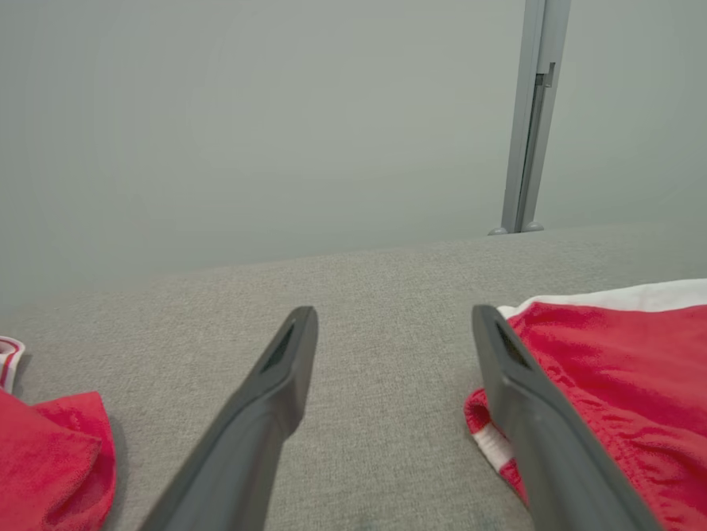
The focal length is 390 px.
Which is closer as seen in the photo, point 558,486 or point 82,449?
point 558,486

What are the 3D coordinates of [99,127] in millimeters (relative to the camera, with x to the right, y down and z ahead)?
(-352, -191, 589)

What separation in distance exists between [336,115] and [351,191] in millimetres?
117

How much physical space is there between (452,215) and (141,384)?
1.801 feet

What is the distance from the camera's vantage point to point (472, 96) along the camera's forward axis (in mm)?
585

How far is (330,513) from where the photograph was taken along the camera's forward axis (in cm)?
15.7

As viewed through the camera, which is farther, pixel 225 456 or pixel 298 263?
pixel 298 263

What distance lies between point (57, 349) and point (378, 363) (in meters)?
0.236

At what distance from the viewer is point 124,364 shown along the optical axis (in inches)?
10.53

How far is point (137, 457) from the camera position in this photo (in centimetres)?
19.7

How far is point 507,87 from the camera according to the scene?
58.0 cm

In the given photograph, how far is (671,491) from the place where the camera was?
0.131 meters

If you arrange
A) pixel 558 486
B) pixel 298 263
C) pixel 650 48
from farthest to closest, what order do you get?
pixel 650 48
pixel 298 263
pixel 558 486

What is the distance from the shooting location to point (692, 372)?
0.171m

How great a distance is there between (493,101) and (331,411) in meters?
0.555

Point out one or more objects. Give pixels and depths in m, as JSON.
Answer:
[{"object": "metal post", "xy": [532, 105], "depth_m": 0.601}, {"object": "shorts", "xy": [689, 400], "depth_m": 0.152}]

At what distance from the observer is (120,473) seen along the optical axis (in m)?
0.190

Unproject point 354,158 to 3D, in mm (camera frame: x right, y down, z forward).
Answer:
(3, -165, 623)
